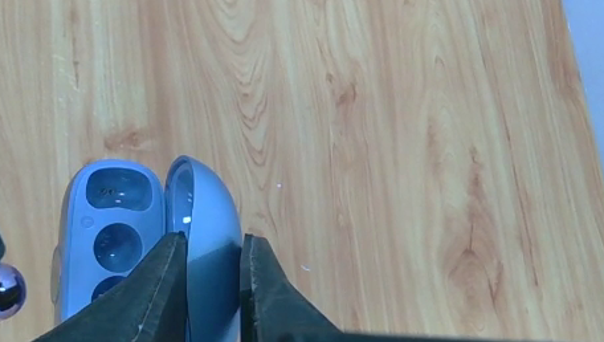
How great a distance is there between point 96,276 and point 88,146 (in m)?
0.266

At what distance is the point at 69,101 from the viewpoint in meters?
0.391

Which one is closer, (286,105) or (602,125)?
(286,105)

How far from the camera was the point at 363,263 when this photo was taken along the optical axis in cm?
44.0

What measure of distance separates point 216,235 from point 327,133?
32.3cm

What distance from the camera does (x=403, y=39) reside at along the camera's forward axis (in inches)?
19.98

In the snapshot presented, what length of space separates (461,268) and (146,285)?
0.402m

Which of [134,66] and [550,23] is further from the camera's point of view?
[550,23]

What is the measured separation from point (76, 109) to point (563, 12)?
18.27 inches

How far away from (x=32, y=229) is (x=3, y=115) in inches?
3.27

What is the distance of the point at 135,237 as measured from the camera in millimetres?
152

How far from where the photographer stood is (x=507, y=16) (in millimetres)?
556

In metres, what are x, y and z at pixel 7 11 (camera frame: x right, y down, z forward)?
(-0.215, -0.117, 0.391)

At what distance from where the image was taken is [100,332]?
0.080 meters

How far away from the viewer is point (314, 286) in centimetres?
42.1

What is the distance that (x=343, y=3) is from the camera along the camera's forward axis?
496 millimetres

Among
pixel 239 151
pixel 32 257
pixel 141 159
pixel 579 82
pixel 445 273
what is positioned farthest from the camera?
pixel 579 82

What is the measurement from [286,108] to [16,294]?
348mm

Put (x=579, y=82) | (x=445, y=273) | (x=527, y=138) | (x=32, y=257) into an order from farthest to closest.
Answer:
1. (x=579, y=82)
2. (x=527, y=138)
3. (x=445, y=273)
4. (x=32, y=257)

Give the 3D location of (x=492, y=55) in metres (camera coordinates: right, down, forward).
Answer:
(0.167, -0.104, 0.537)

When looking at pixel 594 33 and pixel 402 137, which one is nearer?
pixel 402 137

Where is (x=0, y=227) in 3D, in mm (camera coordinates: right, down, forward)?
(-200, 37, 353)

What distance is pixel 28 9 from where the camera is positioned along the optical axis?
397mm
